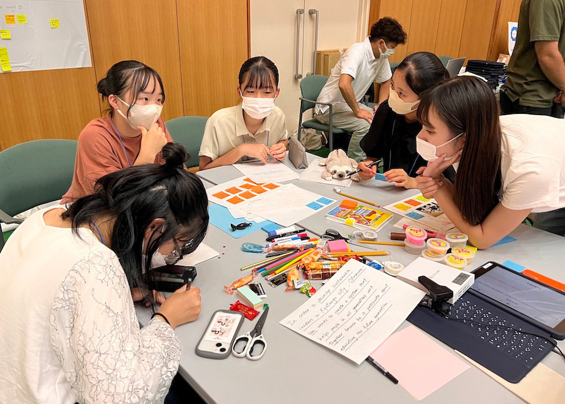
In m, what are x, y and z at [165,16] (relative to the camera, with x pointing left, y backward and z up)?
(0.89, -3.07, 1.41)

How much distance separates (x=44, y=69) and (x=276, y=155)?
68.5 inches

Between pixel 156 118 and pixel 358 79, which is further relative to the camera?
pixel 358 79

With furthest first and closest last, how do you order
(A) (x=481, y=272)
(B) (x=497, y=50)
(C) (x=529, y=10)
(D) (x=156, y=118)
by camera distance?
1. (B) (x=497, y=50)
2. (C) (x=529, y=10)
3. (D) (x=156, y=118)
4. (A) (x=481, y=272)

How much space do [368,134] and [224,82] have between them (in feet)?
5.96

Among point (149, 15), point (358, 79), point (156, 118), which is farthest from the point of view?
point (358, 79)

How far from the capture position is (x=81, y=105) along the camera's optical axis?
2857 millimetres

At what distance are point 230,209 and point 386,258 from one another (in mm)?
649

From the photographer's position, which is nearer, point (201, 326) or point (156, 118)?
point (201, 326)

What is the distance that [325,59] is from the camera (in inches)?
181

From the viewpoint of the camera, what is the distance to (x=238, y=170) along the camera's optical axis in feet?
6.71

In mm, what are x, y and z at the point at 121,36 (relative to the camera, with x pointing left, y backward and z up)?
(1158, -2896, 1187)

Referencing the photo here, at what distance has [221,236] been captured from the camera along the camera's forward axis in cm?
143

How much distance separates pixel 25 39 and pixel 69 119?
0.55m

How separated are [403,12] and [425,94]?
4195mm

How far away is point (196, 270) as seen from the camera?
1.22 m

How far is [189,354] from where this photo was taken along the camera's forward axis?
36.8 inches

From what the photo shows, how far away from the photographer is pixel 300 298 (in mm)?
1111

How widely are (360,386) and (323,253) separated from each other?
49 centimetres

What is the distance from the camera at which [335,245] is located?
52.2 inches

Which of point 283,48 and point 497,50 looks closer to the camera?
point 283,48

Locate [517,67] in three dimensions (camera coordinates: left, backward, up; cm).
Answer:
(-157, -270, 90)

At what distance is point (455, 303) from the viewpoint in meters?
1.07
